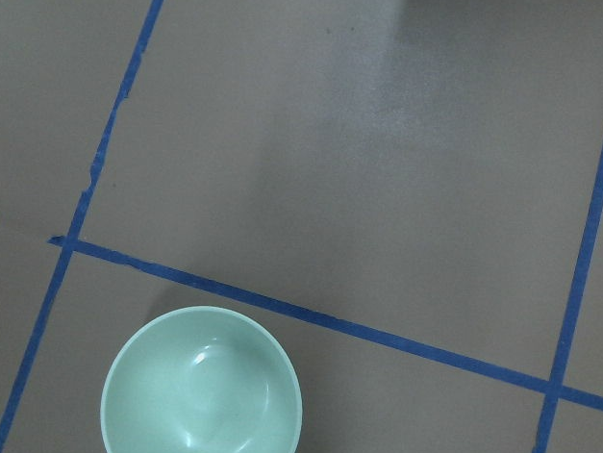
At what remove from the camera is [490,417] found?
0.334 m

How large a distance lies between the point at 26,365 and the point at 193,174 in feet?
0.672

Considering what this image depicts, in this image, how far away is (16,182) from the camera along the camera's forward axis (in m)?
0.378

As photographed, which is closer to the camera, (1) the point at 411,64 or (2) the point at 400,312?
(2) the point at 400,312

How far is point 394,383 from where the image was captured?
341mm

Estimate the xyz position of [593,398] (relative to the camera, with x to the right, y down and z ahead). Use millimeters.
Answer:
(219, 129, 331)

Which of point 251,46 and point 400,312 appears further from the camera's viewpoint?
point 251,46

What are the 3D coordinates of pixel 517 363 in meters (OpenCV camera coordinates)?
(0.164, 0.104, 0.337)

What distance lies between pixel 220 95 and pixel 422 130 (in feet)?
0.562

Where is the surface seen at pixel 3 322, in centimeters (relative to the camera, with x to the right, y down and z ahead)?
(-24.4, 7.9, 36.3)

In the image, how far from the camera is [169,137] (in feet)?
1.232

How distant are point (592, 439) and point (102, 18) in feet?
1.722

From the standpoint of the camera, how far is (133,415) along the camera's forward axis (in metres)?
0.317

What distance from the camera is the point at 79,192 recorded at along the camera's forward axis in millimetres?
374

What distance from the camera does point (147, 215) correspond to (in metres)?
0.368

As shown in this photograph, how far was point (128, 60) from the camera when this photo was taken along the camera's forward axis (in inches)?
15.21

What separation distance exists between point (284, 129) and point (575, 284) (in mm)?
260

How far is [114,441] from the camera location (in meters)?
0.303

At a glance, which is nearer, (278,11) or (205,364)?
(205,364)

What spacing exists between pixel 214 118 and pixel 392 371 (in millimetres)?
250

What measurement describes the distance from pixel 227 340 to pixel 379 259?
134 millimetres
